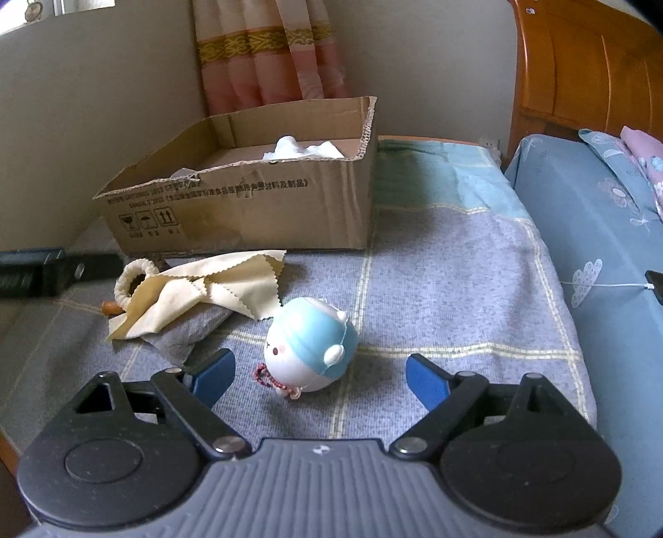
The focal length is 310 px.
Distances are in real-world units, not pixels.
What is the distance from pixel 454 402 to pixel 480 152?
1.360 feet

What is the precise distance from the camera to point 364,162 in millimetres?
189

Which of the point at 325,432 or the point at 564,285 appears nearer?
the point at 325,432

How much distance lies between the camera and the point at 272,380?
0.546ft

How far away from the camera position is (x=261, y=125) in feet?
1.323

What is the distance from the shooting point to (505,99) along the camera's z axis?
83.3cm

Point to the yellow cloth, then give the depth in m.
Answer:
(199, 289), 0.198 m

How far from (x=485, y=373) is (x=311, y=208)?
155 mm

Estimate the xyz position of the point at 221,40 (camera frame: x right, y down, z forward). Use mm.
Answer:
(-240, -592, 546)

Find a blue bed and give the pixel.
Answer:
[600,231]

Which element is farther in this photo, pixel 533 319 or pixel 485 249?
pixel 485 249

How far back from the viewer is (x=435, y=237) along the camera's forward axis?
24.1cm

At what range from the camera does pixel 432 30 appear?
727 mm

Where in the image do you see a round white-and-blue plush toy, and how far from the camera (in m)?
(310, 345), 0.127 m

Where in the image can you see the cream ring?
(130, 279)

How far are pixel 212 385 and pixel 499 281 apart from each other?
0.642 feet

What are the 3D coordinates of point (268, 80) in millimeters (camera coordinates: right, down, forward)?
(-125, -487, 614)

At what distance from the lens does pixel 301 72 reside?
61.3 cm

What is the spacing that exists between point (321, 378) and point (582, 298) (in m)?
0.647

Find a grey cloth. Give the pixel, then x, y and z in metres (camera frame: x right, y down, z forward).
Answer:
(186, 335), at (-0.086, 0.033, 0.182)

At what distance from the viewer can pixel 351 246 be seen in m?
0.231

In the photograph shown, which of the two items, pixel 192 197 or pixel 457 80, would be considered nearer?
pixel 192 197
